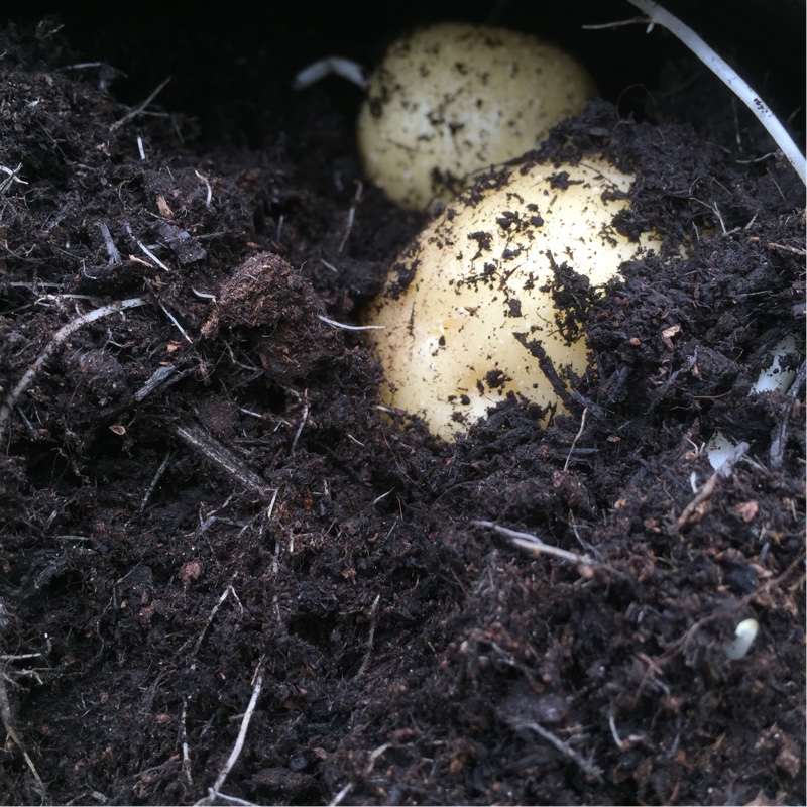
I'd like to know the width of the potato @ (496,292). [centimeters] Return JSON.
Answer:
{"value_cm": 4.6}
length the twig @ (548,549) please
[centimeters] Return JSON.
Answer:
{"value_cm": 3.0}
